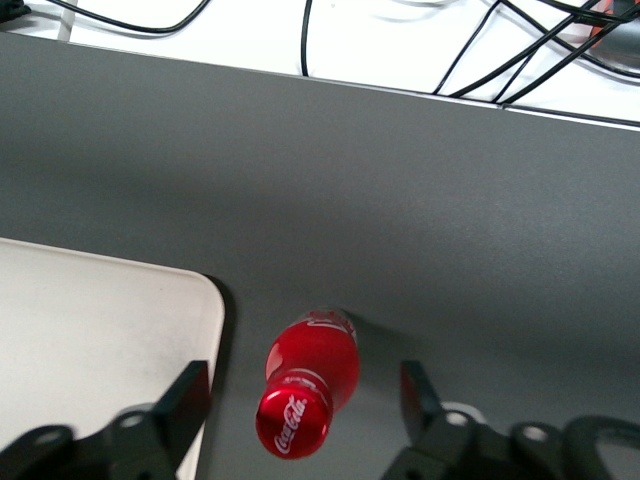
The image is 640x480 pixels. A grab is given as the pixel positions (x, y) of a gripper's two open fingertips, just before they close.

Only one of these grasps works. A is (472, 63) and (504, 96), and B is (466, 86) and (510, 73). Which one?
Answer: A

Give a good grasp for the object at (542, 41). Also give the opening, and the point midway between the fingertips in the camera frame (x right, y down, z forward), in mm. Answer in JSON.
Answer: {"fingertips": [[504, 44], [538, 77]], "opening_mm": 40, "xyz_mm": [166, -152, 323]}

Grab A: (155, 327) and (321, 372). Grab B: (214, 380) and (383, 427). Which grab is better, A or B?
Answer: B

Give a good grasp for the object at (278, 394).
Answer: [[246, 374], [356, 413]]

